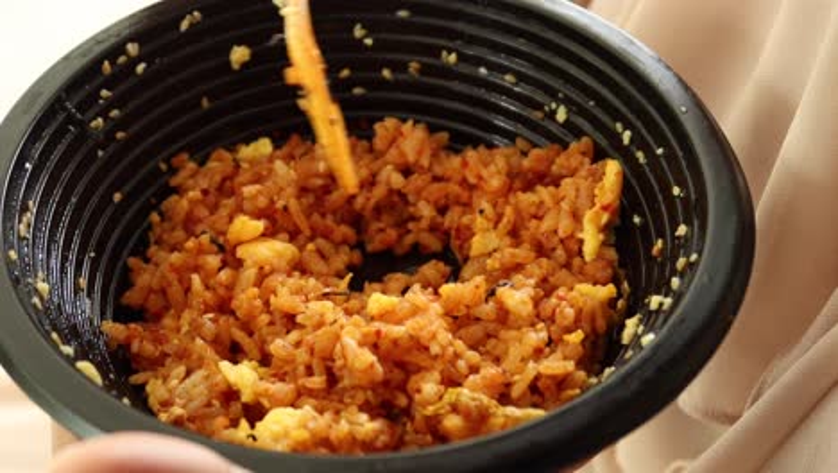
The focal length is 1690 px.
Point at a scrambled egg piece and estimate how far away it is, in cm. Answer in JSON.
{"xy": [482, 405], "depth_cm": 33.4}
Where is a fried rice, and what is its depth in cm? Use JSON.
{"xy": [393, 334], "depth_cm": 34.9}
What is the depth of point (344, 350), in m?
0.345
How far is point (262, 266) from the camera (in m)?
0.378
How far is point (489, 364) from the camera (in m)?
0.352
